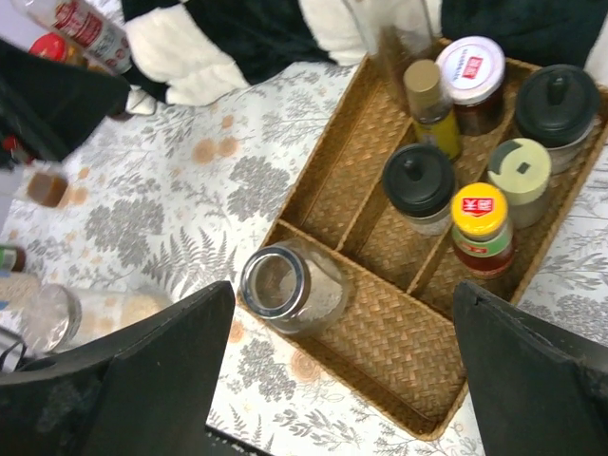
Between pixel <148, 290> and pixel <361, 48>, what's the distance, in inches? 16.6 inches
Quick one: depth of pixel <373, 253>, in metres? 0.461 metres
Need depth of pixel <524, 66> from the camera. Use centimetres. 36.5 centimetres
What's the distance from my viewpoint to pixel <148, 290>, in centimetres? 58.8 centimetres
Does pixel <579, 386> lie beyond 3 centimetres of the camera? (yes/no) yes
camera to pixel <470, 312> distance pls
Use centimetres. 12.0 centimetres
